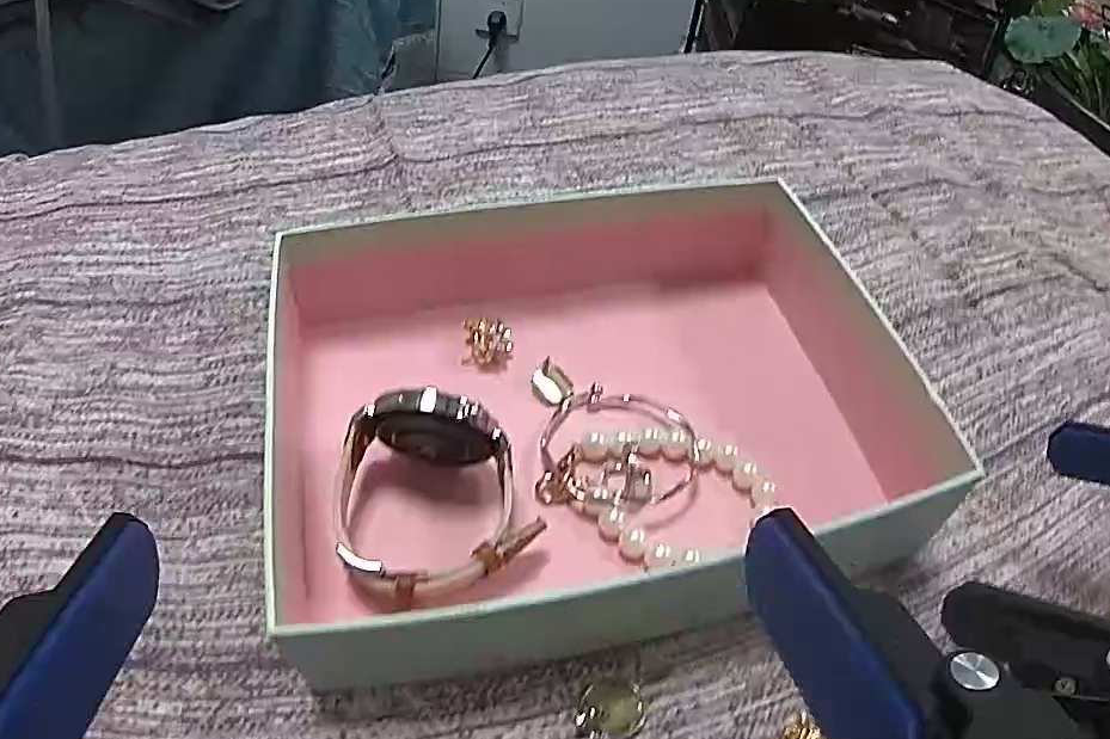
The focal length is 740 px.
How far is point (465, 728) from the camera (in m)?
0.173
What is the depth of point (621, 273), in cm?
28.8
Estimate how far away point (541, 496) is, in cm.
22.5
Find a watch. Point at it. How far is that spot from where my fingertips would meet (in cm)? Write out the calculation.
Where the fingertips would meet: at (446, 496), depth ≈ 13.1 cm
Watch: at (433, 426), depth ≈ 21.2 cm
Forward = object depth − fingertip depth = 21.2 − 13.1 = 8.1 cm
Right of the fingertips ≈ -0.4 cm
Down from the fingertips ≈ 0.1 cm
Total distance = √(forward² + right² + down²) = √(8.1² + (-0.4)² + 0.1²) = 8.1 cm
